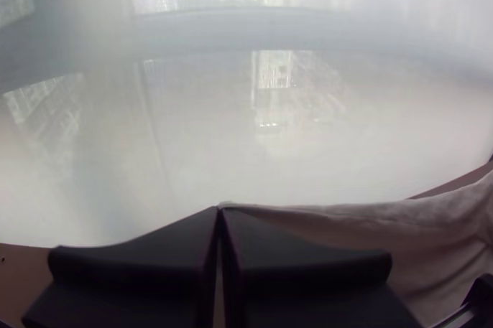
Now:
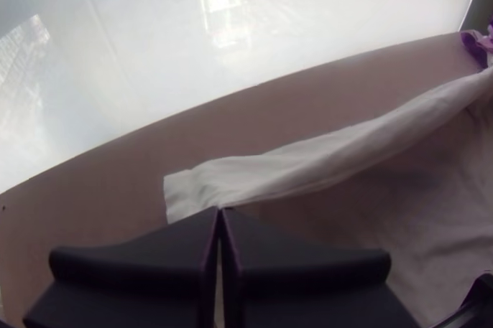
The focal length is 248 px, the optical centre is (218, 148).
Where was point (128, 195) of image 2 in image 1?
hidden
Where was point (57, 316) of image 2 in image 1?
on the gripper
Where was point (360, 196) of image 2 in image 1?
out of view
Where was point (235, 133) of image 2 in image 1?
hidden
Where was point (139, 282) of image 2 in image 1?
on the gripper
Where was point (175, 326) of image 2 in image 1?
on the gripper
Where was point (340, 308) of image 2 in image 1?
on the gripper
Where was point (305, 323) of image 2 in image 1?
on the gripper
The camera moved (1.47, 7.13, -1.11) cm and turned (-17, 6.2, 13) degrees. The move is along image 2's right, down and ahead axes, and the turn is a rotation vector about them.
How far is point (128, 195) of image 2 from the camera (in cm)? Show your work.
Same point in image 1: hidden, so can't triangulate
Estimated depth: about 23.8 cm
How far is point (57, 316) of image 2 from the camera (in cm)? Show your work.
Same point in image 1: it moves with the camera, so can't triangulate
Estimated depth: about 2.9 cm
